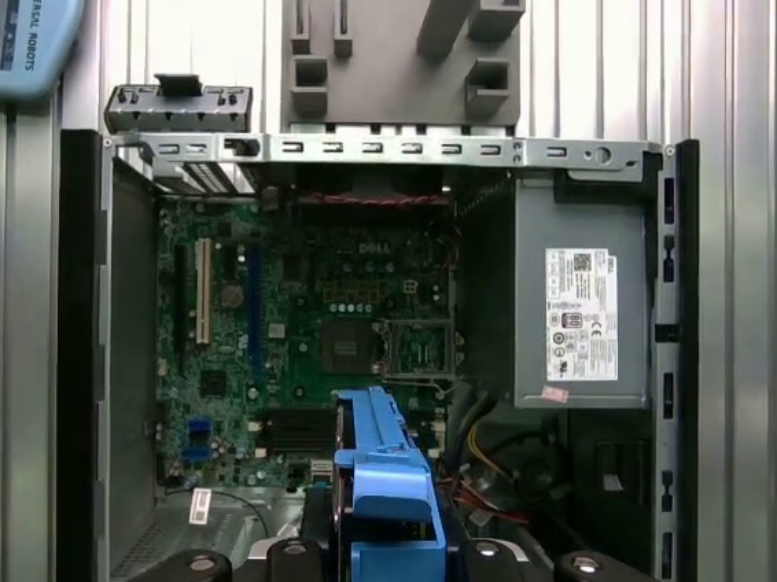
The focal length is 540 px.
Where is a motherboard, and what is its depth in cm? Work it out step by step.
Location: (286, 308)
Opposite edges: (158, 342), (459, 349)
Span in the image = sqrt((459 - 158)^2 + (349 - 342)^2) = 301 px
True span: about 24.6 cm
Depth = focal length * true span / span in the image = 540 * 24.6 / 301 = 44.1 cm
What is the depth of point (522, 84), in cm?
47.8
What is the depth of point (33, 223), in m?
0.466
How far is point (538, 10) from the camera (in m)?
0.479
